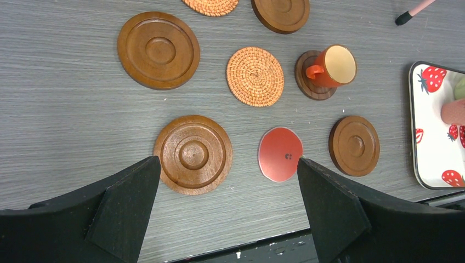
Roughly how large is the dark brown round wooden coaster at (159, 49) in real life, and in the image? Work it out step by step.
Real span ~ 10.8 cm
Edge pixels: (118, 37), (198, 64)
Span in pixels = sqrt((198 - 118)**2 + (64 - 37)**2) = 84 px
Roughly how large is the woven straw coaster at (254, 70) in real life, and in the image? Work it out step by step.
Real span ~ 9.5 cm
Edge pixels: (255, 47), (255, 106)
Span in pixels = 106 - 47 = 59 px
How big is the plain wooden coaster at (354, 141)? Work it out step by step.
Real span ~ 10.6 cm
Edge pixels: (354, 116), (354, 176)
Span in pixels = 176 - 116 = 60 px
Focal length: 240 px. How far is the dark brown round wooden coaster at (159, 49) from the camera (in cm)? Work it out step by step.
Depth = focal length * real span / span in pixels = 240 * 10.8 / 84 = 30.9 cm
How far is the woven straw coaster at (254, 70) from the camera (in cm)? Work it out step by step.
Depth = focal length * real span / span in pixels = 240 * 9.5 / 59 = 38.6 cm
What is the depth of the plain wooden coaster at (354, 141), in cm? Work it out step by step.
Depth = focal length * real span / span in pixels = 240 * 10.6 / 60 = 42.4 cm
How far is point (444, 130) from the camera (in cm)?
51.8
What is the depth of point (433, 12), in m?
0.553
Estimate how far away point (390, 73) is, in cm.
48.3
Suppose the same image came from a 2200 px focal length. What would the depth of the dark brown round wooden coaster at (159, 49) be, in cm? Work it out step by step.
Depth = focal length * real span / span in pixels = 2200 * 10.8 / 84 = 282.9 cm
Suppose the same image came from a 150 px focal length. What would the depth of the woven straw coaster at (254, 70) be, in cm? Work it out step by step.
Depth = focal length * real span / span in pixels = 150 * 9.5 / 59 = 24.2 cm
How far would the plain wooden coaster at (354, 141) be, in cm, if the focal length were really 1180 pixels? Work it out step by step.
Depth = focal length * real span / span in pixels = 1180 * 10.6 / 60 = 208.5 cm
